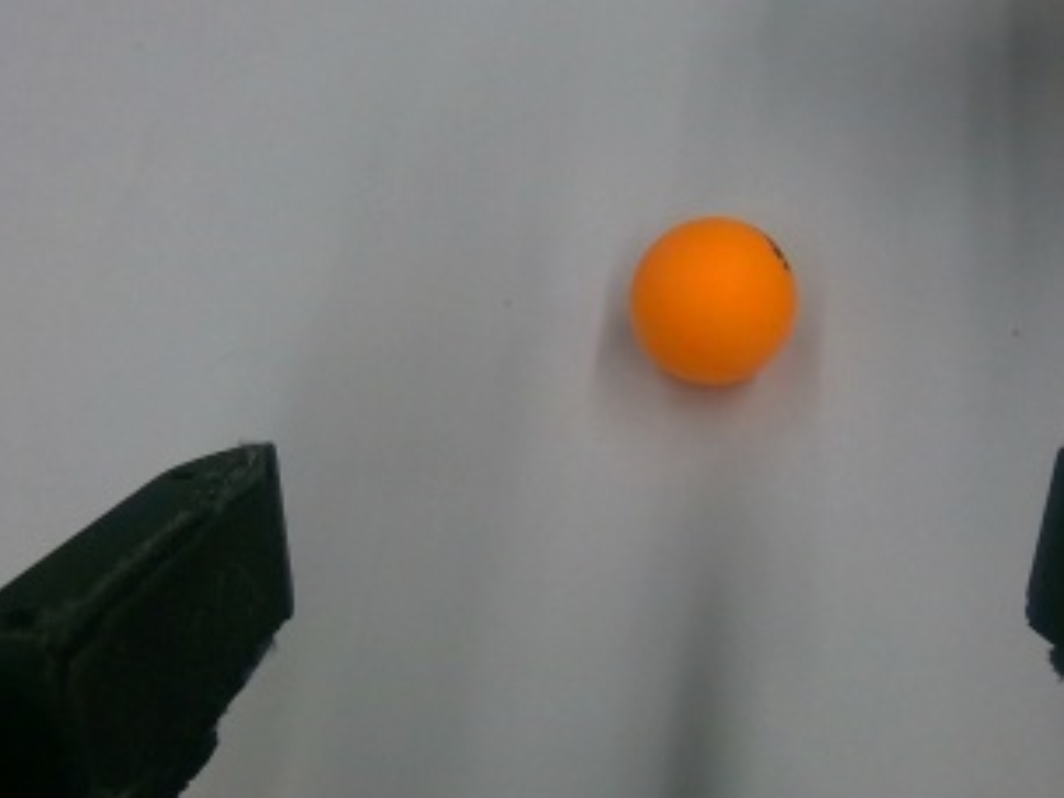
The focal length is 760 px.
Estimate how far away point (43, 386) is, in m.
0.236
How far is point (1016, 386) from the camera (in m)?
0.195
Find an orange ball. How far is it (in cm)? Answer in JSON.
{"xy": [712, 306], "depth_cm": 17.2}
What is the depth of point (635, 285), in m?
0.184
